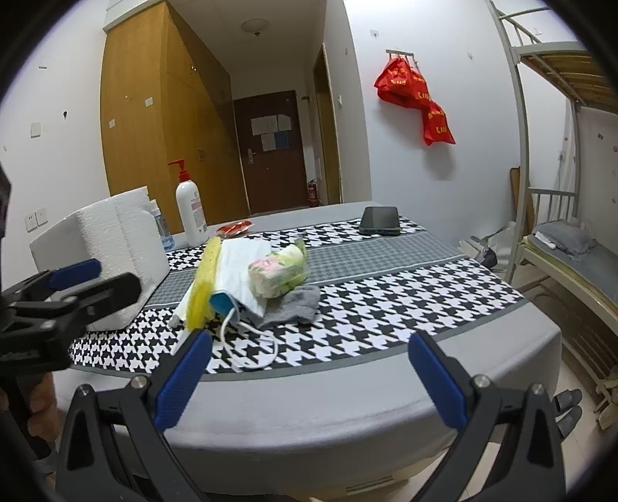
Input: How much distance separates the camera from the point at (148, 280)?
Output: 0.30 meters
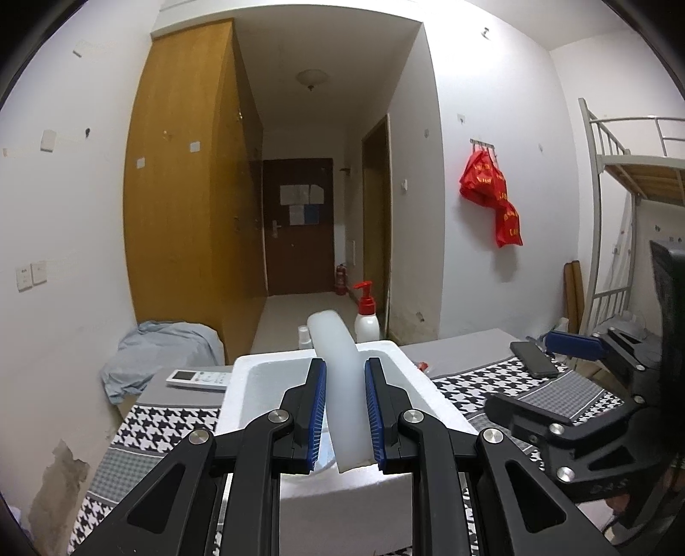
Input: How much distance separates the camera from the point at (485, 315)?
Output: 1.59 meters
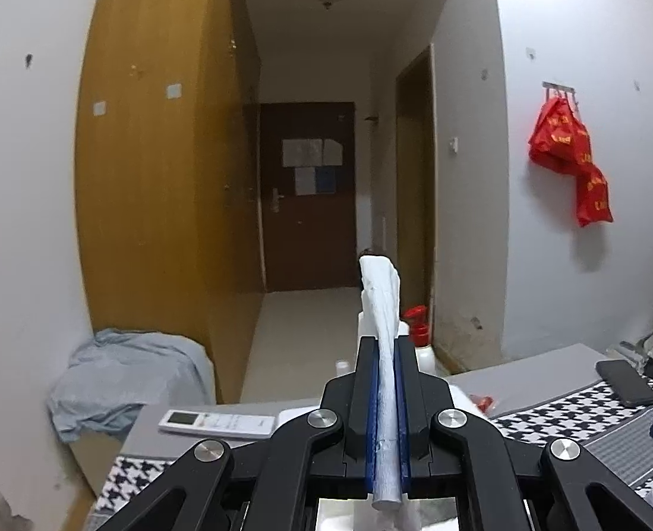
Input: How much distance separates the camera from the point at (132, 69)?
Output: 1.23 meters
